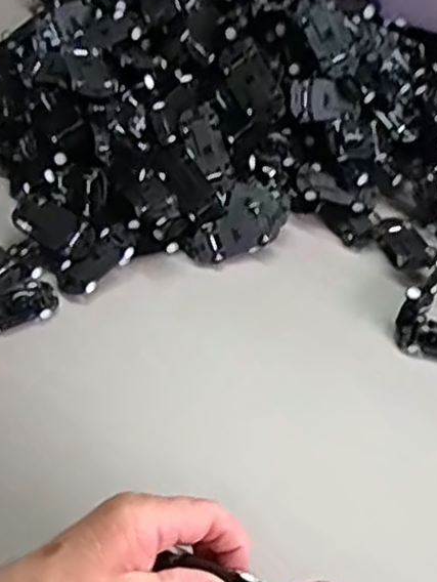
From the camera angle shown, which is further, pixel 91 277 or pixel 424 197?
pixel 424 197

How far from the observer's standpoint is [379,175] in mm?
582

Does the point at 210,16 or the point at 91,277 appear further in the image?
the point at 210,16

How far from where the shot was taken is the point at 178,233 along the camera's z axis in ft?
1.803

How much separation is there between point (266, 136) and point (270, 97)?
3.6 centimetres

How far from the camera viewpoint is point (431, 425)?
47.5 centimetres

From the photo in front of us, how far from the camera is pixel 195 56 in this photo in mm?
570

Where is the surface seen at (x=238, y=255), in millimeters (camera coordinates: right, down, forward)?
(16, -25, 549)

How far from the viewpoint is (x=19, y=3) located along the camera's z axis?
710 mm

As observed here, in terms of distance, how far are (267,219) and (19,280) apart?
0.188 meters

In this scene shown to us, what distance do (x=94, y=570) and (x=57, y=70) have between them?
0.417 meters

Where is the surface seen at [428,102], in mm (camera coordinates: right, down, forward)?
(166, -146, 588)

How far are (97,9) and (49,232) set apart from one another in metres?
0.205

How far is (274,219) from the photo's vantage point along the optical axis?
1.806ft

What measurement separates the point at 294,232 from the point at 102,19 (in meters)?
0.230

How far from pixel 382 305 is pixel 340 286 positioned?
0.113 ft

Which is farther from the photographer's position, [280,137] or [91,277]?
[280,137]

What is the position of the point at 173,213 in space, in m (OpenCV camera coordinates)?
(-0.034, -0.056, 0.542)

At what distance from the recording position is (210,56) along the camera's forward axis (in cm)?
57.4

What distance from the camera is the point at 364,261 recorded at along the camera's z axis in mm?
557

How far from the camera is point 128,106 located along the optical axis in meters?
0.558
